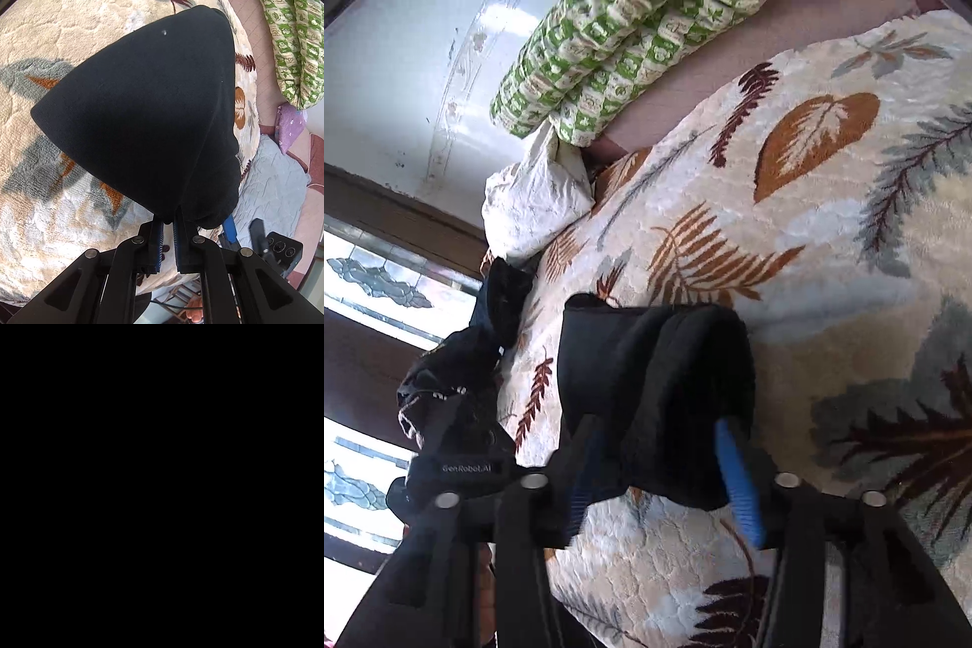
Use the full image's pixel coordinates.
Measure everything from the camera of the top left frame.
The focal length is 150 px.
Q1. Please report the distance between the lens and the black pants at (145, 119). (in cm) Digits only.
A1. 9.0

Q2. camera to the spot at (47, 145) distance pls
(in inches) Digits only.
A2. 2.9

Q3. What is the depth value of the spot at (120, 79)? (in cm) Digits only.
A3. 7.5

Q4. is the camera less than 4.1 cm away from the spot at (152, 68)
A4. no

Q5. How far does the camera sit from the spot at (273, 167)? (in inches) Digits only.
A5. 21.2

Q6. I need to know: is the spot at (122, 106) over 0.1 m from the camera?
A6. no

